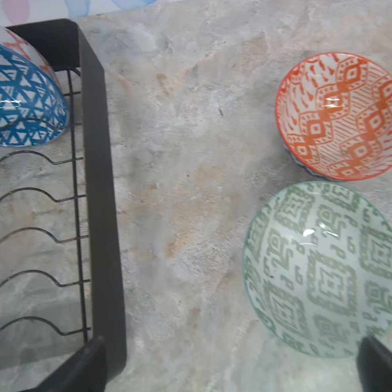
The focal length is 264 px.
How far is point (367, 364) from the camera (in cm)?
8.9
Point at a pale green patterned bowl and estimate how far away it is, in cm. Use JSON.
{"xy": [323, 269], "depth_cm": 24.2}
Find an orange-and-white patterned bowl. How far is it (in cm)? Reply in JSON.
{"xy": [344, 115], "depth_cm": 27.5}
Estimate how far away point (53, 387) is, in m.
0.06
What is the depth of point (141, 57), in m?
0.31
